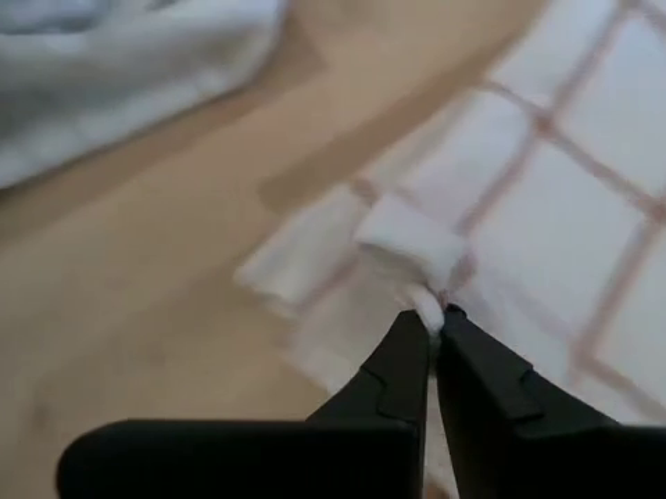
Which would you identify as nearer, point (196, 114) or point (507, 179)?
point (507, 179)

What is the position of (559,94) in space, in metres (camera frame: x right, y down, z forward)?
(0.087, -0.059, 0.164)

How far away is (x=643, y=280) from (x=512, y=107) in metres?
0.079

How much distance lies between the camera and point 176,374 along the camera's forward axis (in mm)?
163

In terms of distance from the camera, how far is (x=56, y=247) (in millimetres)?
179

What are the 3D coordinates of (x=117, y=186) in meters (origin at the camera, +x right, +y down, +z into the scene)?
(-0.084, -0.025, 0.185)

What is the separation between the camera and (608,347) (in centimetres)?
14.6

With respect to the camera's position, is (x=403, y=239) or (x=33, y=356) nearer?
(x=403, y=239)

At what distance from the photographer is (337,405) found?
0.203 ft

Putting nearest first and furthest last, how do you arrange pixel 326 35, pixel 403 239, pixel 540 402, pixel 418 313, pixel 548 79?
pixel 540 402 < pixel 418 313 < pixel 403 239 < pixel 548 79 < pixel 326 35

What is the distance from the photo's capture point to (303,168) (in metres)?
0.184

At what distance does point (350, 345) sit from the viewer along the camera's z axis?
0.156 metres

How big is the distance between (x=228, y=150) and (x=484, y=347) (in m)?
0.141

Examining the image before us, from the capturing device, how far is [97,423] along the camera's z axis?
0.160 m

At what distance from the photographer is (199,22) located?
0.173 meters

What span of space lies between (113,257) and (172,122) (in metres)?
0.060

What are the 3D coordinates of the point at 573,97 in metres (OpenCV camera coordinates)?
(0.093, -0.059, 0.165)

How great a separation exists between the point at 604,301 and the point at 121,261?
17.7cm

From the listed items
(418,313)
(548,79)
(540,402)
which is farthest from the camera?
(548,79)

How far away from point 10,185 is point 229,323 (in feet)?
0.327

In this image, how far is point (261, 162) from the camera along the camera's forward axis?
0.607 ft

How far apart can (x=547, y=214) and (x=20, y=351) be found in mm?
194

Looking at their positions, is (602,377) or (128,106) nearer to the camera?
(602,377)
